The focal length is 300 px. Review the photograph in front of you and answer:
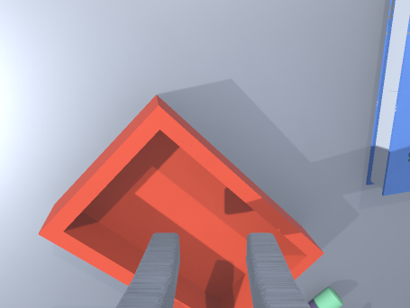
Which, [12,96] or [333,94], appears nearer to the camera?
[12,96]

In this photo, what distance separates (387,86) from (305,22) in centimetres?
4.7

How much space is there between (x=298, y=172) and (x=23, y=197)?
117 millimetres

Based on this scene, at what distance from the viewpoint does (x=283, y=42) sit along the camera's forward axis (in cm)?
11.7

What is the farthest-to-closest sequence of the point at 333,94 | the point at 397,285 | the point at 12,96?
the point at 397,285
the point at 333,94
the point at 12,96

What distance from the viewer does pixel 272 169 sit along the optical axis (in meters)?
0.137

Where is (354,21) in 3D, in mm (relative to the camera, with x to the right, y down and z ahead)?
(60, -53, 119)

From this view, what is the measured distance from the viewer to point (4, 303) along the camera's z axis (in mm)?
136

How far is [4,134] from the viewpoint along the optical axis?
0.363 feet

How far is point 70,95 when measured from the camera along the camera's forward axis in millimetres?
110

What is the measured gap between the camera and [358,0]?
4.59 inches

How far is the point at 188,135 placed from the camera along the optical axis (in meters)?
0.102

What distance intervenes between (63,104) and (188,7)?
57mm

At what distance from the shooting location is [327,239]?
15.7 cm

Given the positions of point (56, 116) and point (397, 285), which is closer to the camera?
point (56, 116)

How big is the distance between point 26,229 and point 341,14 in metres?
0.153

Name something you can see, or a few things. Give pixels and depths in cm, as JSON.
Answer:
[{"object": "tray", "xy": [179, 207], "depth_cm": 13.1}]

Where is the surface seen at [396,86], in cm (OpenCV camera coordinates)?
(7.9, -2.8, 12.4)
